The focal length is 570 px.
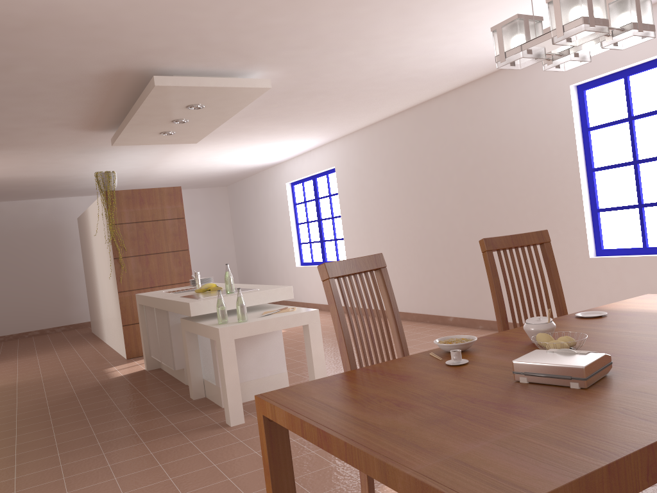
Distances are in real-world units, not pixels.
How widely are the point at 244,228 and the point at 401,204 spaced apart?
5434 millimetres

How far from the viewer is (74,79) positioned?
4117 millimetres

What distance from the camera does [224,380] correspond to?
3.70 meters

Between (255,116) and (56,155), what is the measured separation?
2588 millimetres

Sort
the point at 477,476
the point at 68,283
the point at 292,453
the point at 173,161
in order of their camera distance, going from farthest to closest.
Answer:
the point at 68,283 → the point at 173,161 → the point at 292,453 → the point at 477,476

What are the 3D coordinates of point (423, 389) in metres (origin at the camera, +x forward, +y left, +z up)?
(1.42, -0.24, -0.36)

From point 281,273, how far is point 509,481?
9.50m

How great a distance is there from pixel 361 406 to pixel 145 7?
2.63 meters

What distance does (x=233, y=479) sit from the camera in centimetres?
285

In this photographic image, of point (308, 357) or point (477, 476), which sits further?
point (308, 357)

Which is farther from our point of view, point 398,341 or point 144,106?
point 144,106

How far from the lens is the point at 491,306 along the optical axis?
5.77 meters

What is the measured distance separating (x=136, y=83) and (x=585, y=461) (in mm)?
4249

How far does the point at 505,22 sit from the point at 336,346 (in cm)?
463

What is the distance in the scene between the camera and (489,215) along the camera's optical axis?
5654 mm

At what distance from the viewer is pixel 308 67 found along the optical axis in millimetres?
4518

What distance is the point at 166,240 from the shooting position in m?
7.00

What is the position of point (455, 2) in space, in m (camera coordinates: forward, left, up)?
(3.55, -0.79, 1.52)

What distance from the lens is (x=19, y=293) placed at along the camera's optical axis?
10.4 metres

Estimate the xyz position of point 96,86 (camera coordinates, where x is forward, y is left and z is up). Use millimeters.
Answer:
(4326, 1764, 1217)

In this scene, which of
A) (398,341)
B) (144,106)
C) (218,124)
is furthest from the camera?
(218,124)

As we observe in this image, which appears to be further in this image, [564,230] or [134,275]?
[134,275]

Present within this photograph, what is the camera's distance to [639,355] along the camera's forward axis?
1.48m
